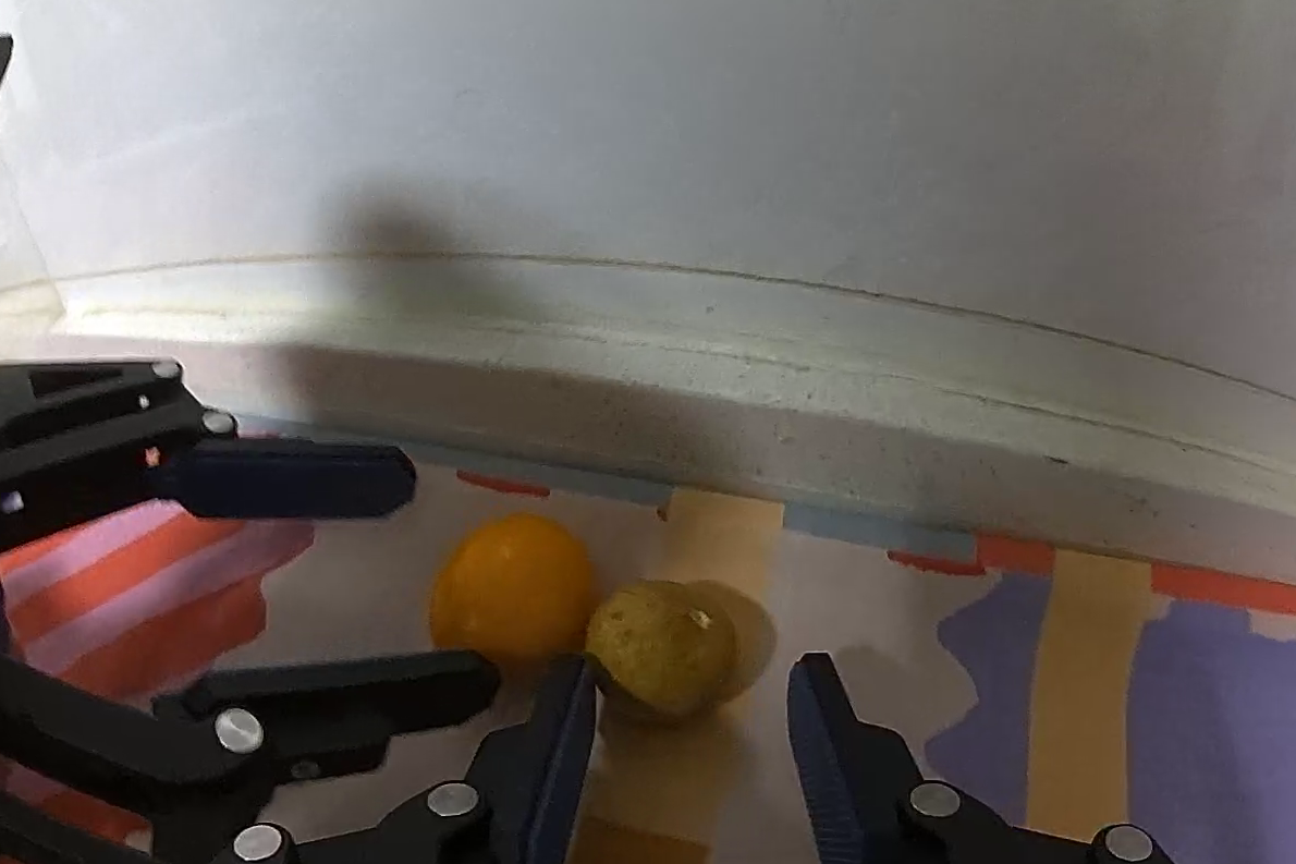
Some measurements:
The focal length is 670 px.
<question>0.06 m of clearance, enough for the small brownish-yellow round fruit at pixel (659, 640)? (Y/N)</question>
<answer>Y</answer>
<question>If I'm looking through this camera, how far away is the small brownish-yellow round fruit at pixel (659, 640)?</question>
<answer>about 112 mm</answer>
